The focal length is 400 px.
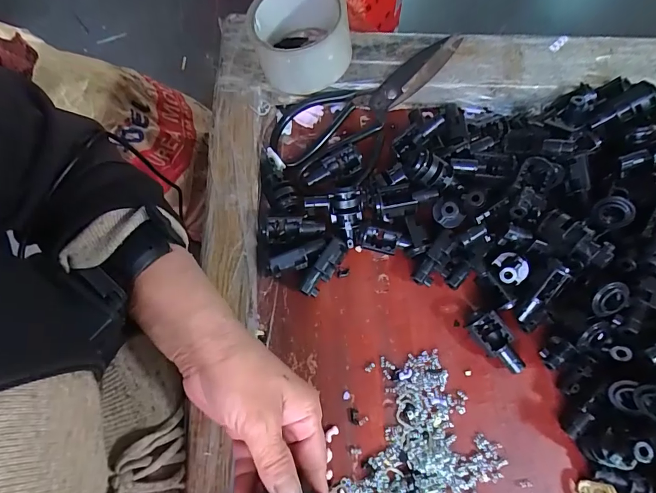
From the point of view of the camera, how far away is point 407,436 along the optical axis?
29.9 centimetres

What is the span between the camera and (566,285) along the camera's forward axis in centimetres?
30.5

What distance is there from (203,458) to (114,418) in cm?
6.5

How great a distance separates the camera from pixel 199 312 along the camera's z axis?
0.770ft

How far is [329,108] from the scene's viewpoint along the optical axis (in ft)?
1.29

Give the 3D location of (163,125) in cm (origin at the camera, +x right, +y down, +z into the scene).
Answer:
(-28.7, -21.0, 69.4)

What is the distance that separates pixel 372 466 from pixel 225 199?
23.9cm

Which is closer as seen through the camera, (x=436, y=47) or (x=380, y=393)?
(x=380, y=393)

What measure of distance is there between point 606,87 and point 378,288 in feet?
0.95

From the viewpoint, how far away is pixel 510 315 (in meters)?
0.33

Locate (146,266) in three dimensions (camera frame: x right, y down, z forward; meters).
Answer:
(-0.110, 0.012, 0.241)

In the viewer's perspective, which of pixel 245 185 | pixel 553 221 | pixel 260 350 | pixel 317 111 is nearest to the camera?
pixel 260 350

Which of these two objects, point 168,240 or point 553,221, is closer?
point 168,240

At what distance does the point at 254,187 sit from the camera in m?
0.35

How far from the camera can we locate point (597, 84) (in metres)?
0.39

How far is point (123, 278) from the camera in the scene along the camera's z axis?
246 mm

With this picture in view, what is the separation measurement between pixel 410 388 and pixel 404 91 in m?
0.26

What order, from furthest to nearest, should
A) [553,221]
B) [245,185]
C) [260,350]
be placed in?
1. [245,185]
2. [553,221]
3. [260,350]

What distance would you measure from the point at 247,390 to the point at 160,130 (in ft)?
1.93

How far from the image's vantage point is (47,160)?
24.4 centimetres

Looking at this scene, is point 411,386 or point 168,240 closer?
point 168,240

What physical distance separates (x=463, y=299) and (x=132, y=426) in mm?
264

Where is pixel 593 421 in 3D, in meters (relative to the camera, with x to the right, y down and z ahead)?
(0.198, 0.130, 0.297)
